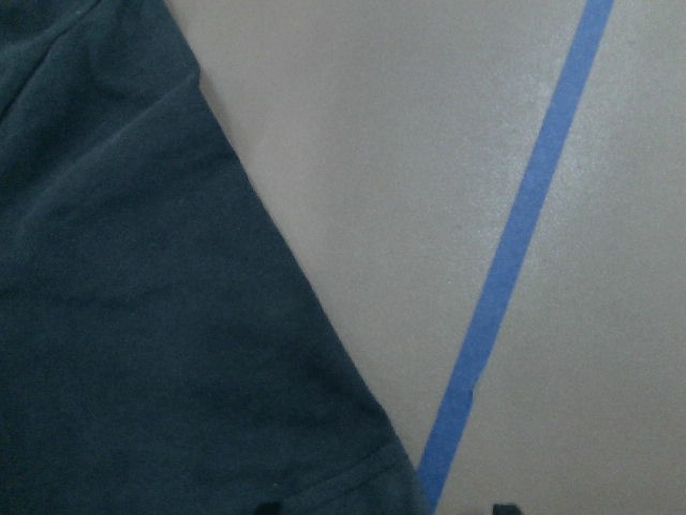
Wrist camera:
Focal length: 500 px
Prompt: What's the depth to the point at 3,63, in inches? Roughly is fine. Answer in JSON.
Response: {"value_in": 8}

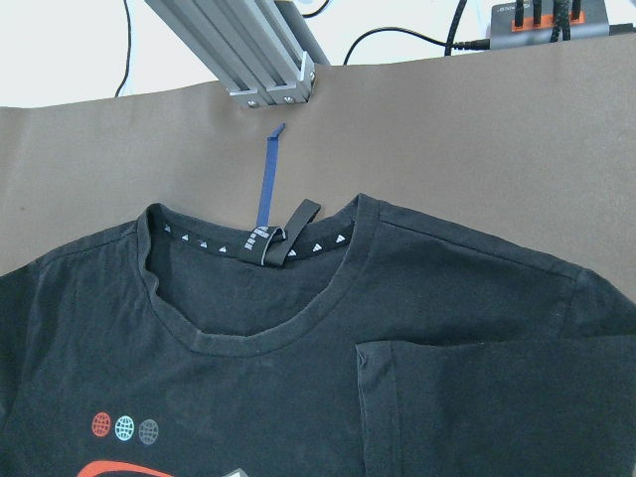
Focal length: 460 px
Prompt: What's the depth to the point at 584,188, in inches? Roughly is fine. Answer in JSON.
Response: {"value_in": 11}

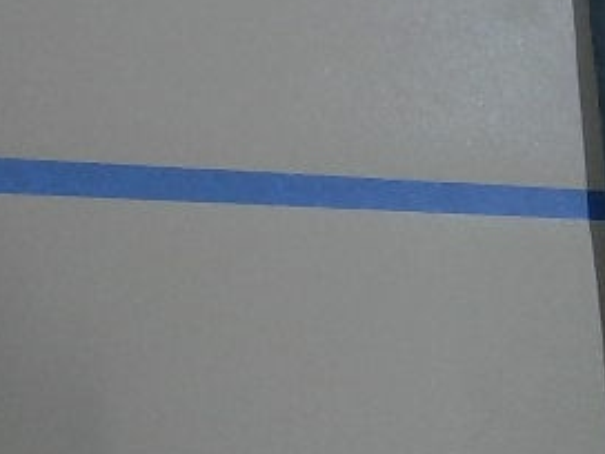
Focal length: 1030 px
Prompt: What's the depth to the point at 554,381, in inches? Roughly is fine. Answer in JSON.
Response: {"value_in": 12}

